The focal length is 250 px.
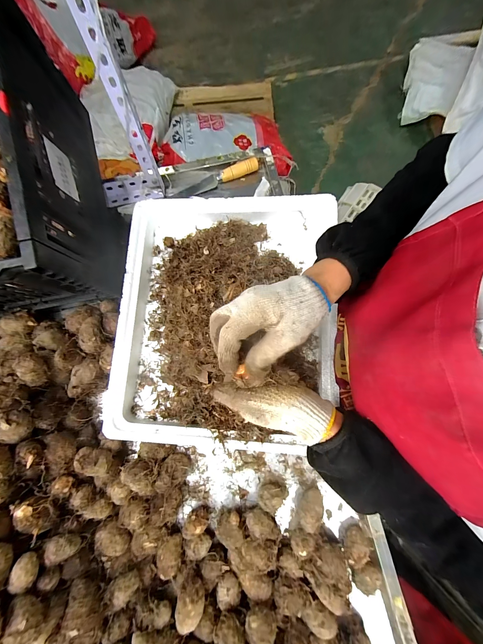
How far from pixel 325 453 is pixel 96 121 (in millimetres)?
1567

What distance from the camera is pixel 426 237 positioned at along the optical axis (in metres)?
0.211

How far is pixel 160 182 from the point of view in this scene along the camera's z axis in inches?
21.09

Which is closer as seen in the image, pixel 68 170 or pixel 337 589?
pixel 337 589

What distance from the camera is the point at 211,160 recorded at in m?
0.551

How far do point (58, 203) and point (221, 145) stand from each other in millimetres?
933

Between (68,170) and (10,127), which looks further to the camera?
(68,170)

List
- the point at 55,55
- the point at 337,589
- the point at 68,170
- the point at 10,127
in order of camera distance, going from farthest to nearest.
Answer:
the point at 55,55
the point at 68,170
the point at 337,589
the point at 10,127

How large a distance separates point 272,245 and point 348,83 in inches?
59.67

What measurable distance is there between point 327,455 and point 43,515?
408 millimetres

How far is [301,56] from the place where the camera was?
55.36 inches

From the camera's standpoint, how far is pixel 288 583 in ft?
1.170

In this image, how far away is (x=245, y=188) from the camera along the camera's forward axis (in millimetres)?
580

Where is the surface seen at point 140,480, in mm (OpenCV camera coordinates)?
(-155, 246, 370)

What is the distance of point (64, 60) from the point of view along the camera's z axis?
1.197 meters

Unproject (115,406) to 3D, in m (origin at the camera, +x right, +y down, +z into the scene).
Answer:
(-0.212, 0.144, 0.410)

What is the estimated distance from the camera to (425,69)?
1.234 m

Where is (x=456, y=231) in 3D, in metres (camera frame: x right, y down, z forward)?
(0.159, -0.066, 0.186)

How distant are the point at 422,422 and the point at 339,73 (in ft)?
6.155

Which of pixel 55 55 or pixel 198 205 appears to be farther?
pixel 55 55

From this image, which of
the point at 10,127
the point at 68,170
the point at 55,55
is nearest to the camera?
the point at 10,127

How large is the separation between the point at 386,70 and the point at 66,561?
221.5cm

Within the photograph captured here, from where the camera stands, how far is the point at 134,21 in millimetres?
1315
